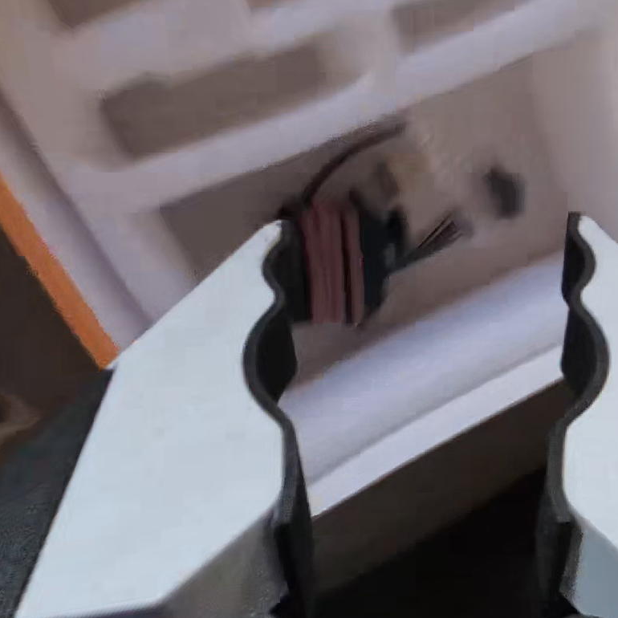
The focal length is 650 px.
Question: Report the depth value at the spot at (371, 109). Round it. Spell it out.
Answer: Twenty centimetres

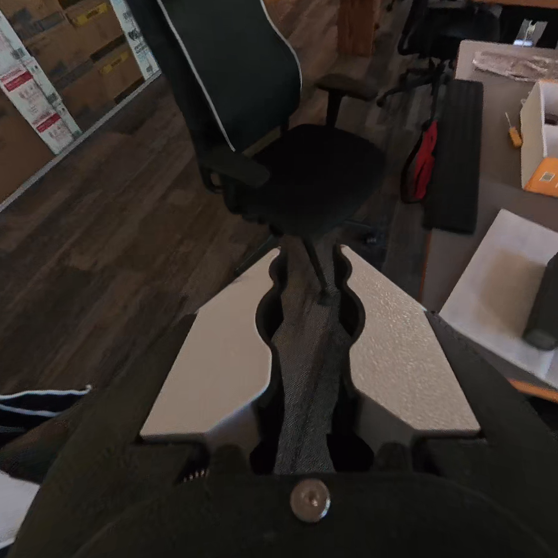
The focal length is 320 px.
Question: Report the depth value at the spot at (496, 218). Round it. Spell it out.
Answer: Sixty-two centimetres

